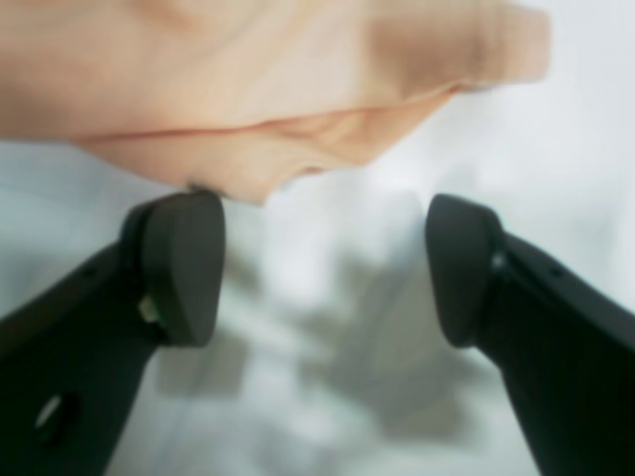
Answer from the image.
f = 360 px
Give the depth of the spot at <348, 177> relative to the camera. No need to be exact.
125 millimetres
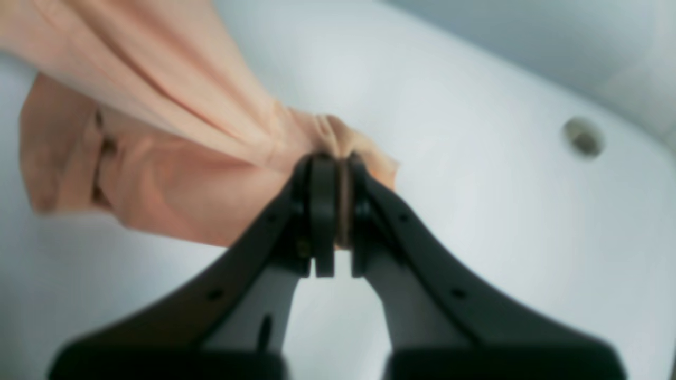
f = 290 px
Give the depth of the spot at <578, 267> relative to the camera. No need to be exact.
378 millimetres
